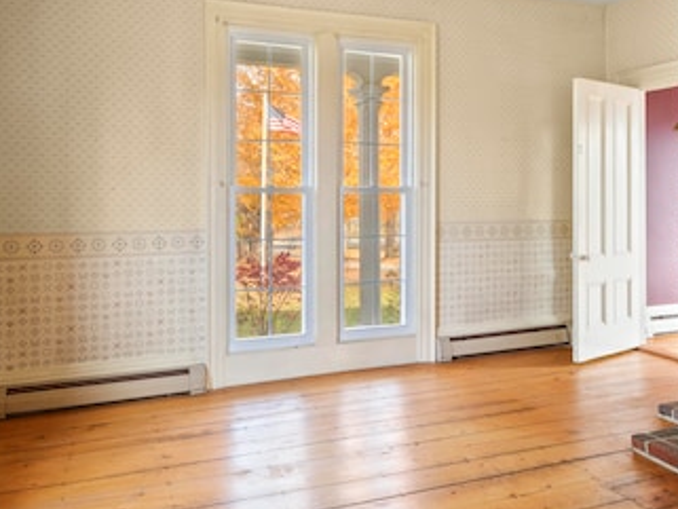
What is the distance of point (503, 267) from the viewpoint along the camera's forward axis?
4991mm

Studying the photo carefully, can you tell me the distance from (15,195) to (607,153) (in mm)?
4077

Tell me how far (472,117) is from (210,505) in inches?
130

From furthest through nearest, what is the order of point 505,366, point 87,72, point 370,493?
point 505,366, point 87,72, point 370,493

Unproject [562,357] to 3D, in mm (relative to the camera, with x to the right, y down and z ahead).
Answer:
(1679, 761, 4862)

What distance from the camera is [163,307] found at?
4.06 meters

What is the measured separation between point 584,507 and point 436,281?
2.28 meters

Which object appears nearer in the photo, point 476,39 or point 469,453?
point 469,453

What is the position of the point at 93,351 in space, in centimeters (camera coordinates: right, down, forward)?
(-146, 57, 392)

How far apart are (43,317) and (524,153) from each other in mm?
3593

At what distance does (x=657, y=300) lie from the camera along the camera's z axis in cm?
589

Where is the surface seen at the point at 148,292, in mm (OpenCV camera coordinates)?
(-1175, 223, 4022)

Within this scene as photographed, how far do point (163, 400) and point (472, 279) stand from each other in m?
2.36

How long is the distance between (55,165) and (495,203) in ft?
10.2

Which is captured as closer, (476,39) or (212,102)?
(212,102)

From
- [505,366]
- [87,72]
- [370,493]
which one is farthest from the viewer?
[505,366]

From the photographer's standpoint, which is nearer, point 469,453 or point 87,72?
point 469,453

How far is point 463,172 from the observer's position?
4.78 metres

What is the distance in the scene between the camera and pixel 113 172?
12.7ft

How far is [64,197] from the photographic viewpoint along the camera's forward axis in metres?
3.80

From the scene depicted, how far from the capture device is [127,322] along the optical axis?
13.1ft

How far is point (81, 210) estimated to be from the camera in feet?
12.6

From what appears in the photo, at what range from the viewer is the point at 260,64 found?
421 cm
